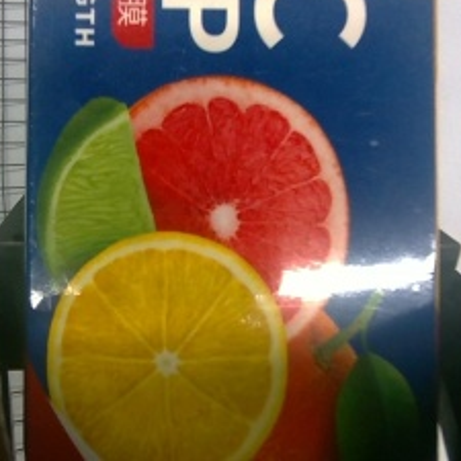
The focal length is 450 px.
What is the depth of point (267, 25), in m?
0.069
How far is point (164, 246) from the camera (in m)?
0.069
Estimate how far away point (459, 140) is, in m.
0.290
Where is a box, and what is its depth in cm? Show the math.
Position in the image: (230, 136)
Endpoints: (27, 215), (435, 215)
Size in the image = 435 - 27 = 408 px
Actual size ≈ 6.5 cm
Distance from the camera = focal length * actual size / size in the image = 450 * 6.5 / 408 = 7.2 cm
